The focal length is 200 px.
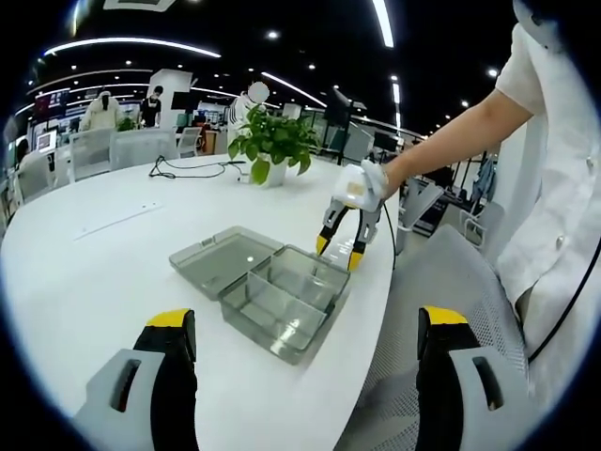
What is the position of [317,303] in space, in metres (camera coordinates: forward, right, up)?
(0.279, 0.020, -0.119)

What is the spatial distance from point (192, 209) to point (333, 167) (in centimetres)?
137.2

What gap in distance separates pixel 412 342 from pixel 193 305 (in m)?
0.304

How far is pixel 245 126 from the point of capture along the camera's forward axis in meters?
0.668

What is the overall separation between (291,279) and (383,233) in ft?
1.241

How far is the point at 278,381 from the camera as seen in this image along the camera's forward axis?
15.9 centimetres

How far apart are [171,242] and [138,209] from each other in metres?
0.211

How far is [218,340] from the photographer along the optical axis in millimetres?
187

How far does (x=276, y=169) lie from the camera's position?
0.720 metres

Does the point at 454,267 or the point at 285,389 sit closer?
the point at 285,389

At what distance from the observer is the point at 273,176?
0.728 m

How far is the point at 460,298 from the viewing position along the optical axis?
0.195 metres

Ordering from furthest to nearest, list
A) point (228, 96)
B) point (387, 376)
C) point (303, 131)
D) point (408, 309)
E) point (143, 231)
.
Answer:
point (228, 96) > point (303, 131) > point (143, 231) > point (408, 309) > point (387, 376)

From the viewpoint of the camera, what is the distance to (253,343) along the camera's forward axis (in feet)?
0.648

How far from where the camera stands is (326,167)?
1538mm

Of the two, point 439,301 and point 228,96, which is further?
point 228,96

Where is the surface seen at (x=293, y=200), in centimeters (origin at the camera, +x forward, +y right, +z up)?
(66.7, -3.8, 8.0)

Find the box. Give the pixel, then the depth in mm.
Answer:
(268,286), 232 mm
